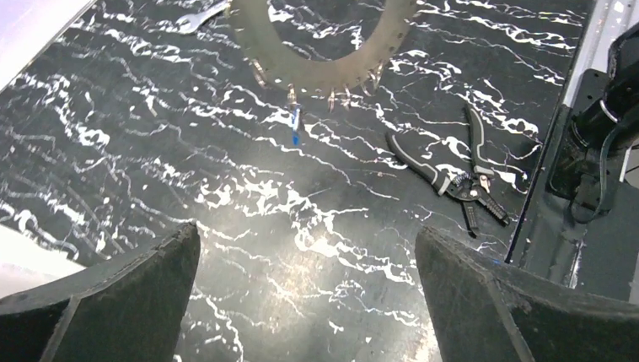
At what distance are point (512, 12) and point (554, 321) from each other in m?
0.615

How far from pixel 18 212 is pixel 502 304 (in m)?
0.542

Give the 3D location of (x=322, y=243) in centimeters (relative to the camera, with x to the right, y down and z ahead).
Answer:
(0.3, 7.0, 41.1)

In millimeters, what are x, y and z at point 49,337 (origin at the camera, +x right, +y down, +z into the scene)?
(-48, 28, 63)

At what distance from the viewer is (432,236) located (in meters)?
0.132

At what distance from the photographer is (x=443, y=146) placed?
459 millimetres

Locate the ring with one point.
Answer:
(259, 40)

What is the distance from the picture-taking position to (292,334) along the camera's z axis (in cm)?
37.1

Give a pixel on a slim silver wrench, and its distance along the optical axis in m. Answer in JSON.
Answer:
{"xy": [201, 17], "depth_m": 0.563}

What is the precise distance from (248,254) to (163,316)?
11.82 inches

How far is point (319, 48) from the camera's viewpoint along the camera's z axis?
0.531 m

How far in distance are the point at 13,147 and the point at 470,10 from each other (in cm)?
67.7

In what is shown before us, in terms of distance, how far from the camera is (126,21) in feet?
1.854

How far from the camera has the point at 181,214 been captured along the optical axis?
429 mm

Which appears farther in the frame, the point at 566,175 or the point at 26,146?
the point at 26,146

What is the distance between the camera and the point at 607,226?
0.411 meters

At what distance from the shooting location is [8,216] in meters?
0.433

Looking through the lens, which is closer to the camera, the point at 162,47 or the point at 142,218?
the point at 142,218

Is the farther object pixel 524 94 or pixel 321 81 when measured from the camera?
pixel 524 94
